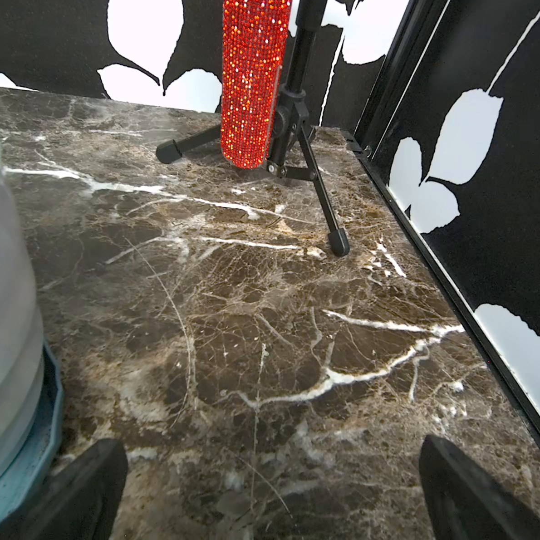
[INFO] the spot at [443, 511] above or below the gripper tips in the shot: below
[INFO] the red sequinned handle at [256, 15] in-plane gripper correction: left: 0.8 centimeters, then up: 13.1 centimeters
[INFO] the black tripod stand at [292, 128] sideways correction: right: 1.8 centimeters
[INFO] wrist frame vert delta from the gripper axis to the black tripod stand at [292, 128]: up: 7.6 centimeters
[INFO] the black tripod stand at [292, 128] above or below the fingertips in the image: above
